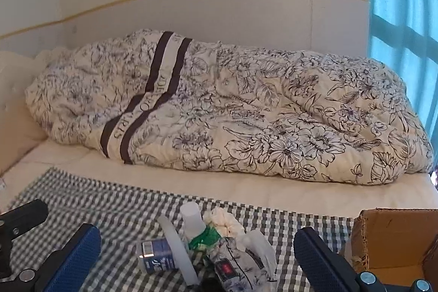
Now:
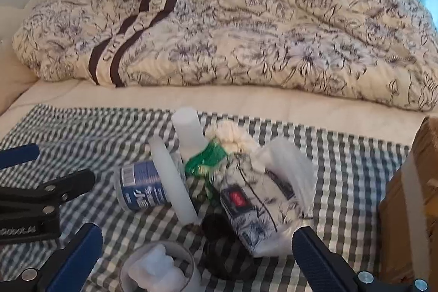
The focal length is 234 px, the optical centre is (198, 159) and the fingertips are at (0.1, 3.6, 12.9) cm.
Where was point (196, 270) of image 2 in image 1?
out of view
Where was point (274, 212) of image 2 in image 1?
[250, 277]
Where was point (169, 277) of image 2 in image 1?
out of view
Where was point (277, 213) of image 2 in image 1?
[252, 277]
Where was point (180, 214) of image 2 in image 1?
[185, 277]
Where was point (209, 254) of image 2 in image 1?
out of view
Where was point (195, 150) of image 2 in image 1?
[196, 232]
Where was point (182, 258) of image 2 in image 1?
out of view
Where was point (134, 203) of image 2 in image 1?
[152, 269]
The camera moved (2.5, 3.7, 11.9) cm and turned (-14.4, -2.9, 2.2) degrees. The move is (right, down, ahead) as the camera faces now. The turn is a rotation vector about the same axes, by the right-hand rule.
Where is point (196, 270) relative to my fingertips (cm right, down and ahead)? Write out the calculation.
Same point in image 1: out of view, so can't triangulate
Depth: about 21.3 cm
Right of the camera: about -0.2 cm
Down from the camera: about 11.0 cm
Offset = (right, down, depth) - fingertips = (-0.2, 11.0, 21.3) - (0.1, 3.6, 12.9) = (-0.3, 7.4, 8.4) cm
Would closing now pinch that exact spot? no
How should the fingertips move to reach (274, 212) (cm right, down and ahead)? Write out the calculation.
Same point in image 1: (250, 277)
Lens distortion: too large to triangulate
Depth: about 21.8 cm
Right of the camera: about 7.5 cm
Down from the camera: about 5.2 cm
Offset = (right, down, depth) - fingertips = (7.5, 5.2, 21.8) - (0.1, 3.6, 12.9) = (7.4, 1.6, 8.9) cm
Would closing now pinch that exact spot? no
